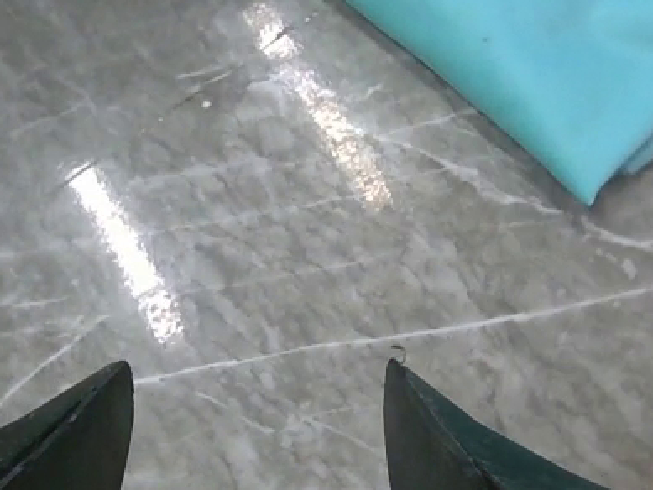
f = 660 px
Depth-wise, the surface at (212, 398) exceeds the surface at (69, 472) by 240 mm.
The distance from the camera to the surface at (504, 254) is 336 mm.
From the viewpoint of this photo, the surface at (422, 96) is 350 mm away.
